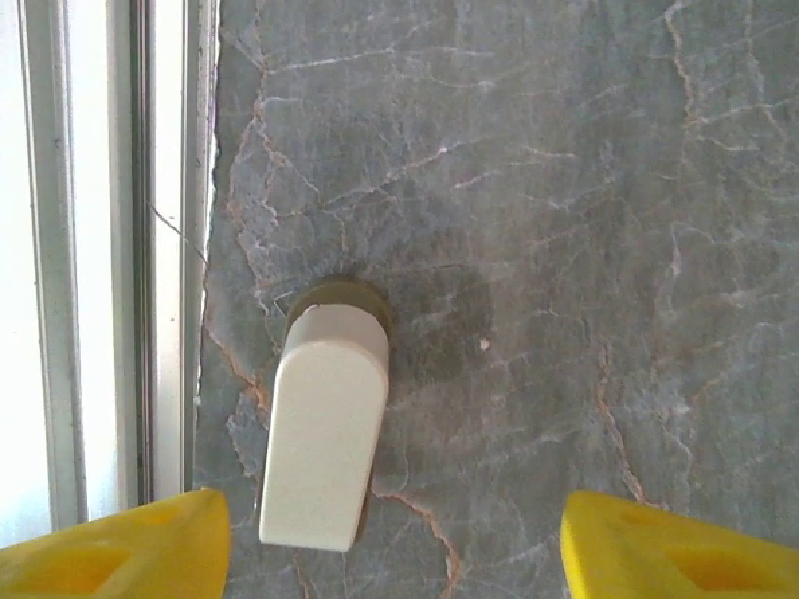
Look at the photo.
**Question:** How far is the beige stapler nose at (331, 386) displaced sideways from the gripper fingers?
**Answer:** It comes to 1.2 centimeters left.

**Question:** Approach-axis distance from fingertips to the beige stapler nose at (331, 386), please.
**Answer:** 1.5 centimeters.

